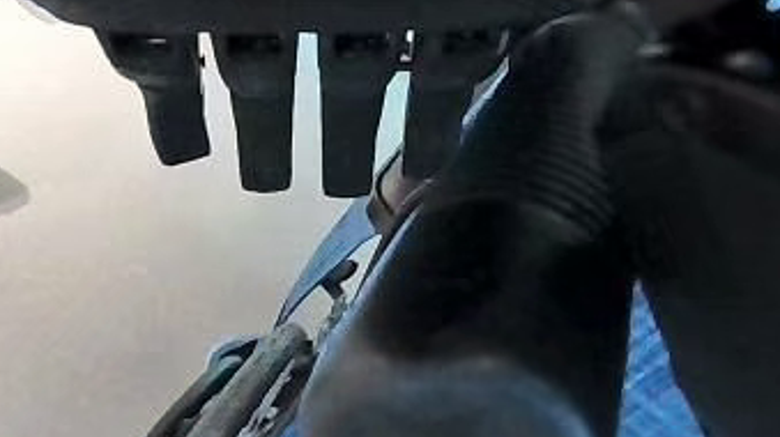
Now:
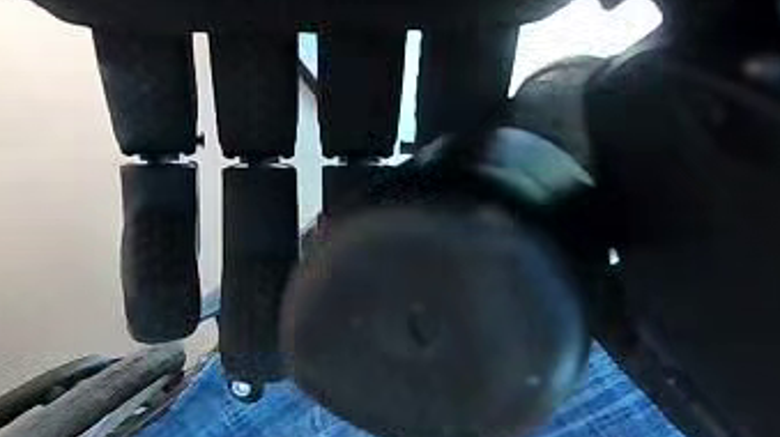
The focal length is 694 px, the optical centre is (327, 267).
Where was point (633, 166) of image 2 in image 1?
on the gripper
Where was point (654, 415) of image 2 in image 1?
hidden
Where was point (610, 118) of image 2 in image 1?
on the gripper
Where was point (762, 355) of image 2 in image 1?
on the gripper
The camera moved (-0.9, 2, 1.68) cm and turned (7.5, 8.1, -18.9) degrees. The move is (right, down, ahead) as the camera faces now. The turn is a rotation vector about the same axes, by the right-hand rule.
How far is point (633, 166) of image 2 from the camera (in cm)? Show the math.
Same point in image 1: it moves with the camera, so can't triangulate
Estimated depth ~ 6.7 cm
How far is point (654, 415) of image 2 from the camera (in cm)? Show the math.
Same point in image 1: hidden, so can't triangulate
Estimated depth ~ 20.8 cm
